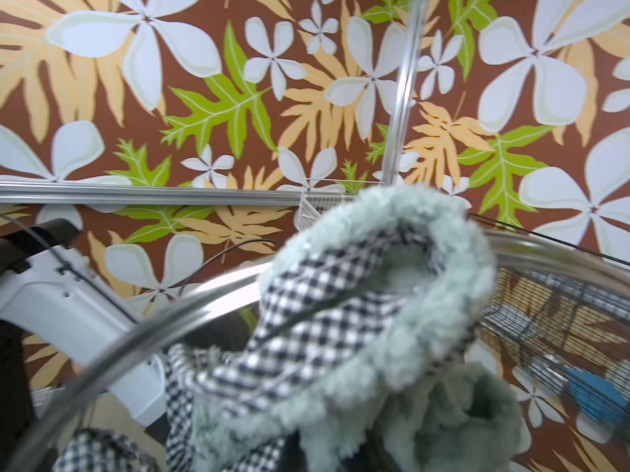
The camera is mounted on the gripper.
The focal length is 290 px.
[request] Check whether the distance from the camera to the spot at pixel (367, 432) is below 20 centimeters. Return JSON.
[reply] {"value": true}
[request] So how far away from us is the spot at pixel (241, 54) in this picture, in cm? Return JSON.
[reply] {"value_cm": 58.4}
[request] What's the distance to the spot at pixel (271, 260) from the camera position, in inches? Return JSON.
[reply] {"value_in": 2.6}
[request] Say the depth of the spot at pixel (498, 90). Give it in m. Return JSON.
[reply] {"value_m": 0.560}
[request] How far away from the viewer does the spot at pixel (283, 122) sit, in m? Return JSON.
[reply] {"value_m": 0.666}
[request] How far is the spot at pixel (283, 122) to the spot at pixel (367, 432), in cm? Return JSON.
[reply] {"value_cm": 67.1}
